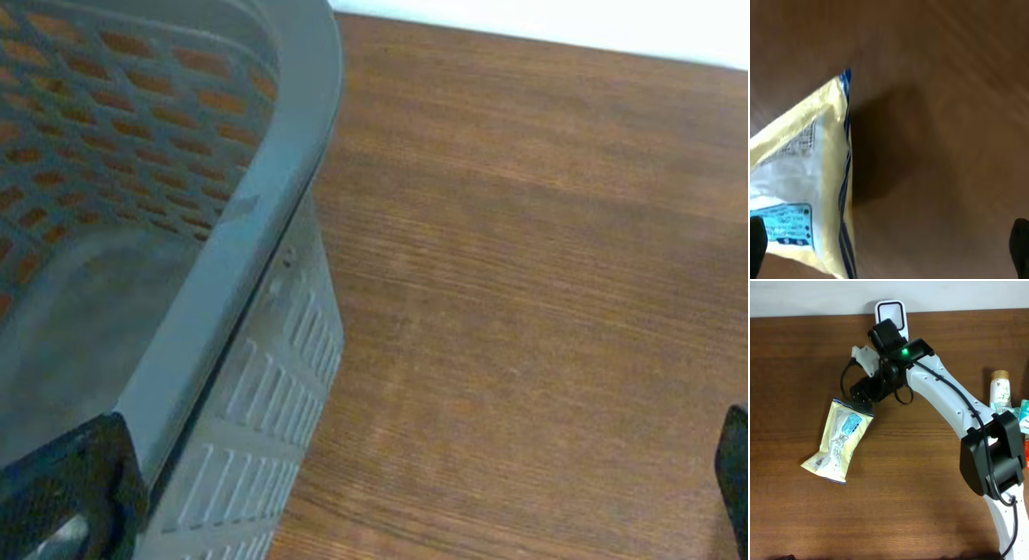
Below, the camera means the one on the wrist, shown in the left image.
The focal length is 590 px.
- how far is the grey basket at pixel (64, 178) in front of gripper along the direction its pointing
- 12.2 in
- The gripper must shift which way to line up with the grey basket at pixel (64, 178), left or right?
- left
